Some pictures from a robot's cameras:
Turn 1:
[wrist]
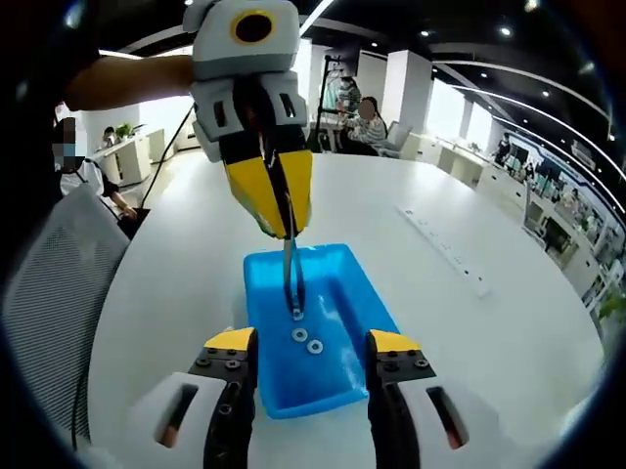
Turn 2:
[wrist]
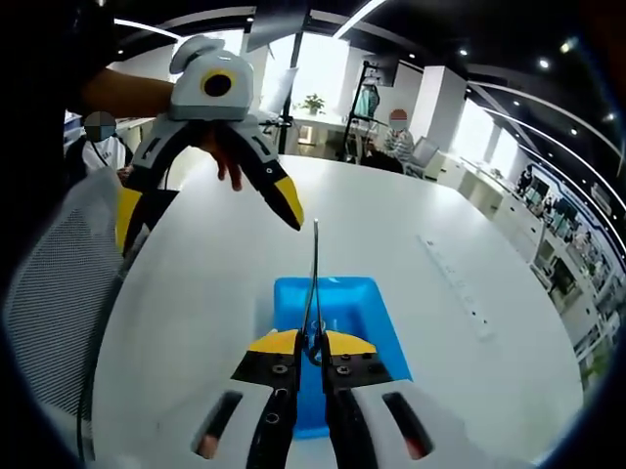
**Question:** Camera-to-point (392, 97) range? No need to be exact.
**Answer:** about 3.2 meters

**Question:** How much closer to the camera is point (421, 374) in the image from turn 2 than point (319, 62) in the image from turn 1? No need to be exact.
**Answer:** 2.7 meters

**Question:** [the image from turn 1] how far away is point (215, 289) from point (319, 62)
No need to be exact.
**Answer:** about 4.3 meters

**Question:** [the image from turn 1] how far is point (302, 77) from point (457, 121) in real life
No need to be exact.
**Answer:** about 3.7 meters

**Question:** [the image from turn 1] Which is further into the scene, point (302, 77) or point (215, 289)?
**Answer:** point (302, 77)

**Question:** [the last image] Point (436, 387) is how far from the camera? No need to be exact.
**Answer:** about 0.2 meters

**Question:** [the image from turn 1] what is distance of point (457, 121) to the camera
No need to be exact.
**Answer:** about 3.5 meters

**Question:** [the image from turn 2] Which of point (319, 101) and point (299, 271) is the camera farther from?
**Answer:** point (319, 101)

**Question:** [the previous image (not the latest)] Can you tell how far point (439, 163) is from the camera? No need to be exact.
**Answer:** about 2.5 meters

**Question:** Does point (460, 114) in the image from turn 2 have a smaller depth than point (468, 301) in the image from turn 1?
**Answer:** nope

